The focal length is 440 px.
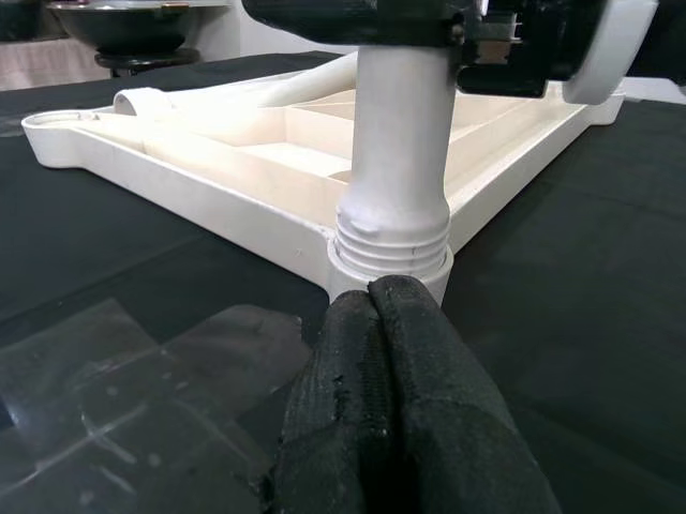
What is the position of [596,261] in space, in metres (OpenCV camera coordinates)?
(0.140, 0.002, 0.242)

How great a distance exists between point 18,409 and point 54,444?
0.94 inches

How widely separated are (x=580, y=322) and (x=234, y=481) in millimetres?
161

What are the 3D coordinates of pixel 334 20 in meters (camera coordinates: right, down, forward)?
(-0.004, -0.065, 0.117)

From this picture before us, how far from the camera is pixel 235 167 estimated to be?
26.6cm

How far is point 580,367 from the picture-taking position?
0.569 ft

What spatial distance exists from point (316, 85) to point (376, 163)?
1.117ft

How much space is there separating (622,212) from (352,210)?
237mm

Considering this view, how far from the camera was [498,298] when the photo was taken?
21.0cm

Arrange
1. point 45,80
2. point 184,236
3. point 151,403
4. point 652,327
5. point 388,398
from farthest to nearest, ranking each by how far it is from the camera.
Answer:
1. point 45,80
2. point 184,236
3. point 652,327
4. point 151,403
5. point 388,398

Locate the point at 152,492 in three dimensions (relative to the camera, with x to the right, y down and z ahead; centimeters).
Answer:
(-5.8, 6.9, 12.7)

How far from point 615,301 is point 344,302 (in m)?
0.183

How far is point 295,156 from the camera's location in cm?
37.2

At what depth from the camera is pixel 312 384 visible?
0.064m

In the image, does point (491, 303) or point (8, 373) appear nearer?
point (8, 373)

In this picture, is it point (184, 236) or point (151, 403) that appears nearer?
point (151, 403)

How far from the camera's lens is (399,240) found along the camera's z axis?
150 mm

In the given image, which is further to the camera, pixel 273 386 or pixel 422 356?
pixel 273 386

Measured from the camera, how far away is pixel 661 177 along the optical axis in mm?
351

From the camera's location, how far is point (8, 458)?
0.134m

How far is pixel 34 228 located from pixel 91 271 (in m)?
0.070

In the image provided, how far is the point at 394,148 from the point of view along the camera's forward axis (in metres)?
0.136

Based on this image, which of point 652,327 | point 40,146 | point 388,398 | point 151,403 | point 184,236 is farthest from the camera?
point 40,146
